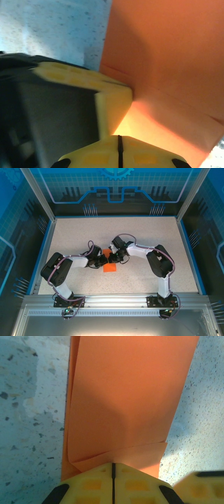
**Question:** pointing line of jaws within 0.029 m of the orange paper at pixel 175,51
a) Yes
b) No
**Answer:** b

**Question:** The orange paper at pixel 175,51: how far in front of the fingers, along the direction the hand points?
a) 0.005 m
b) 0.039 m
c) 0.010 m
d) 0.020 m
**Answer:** d

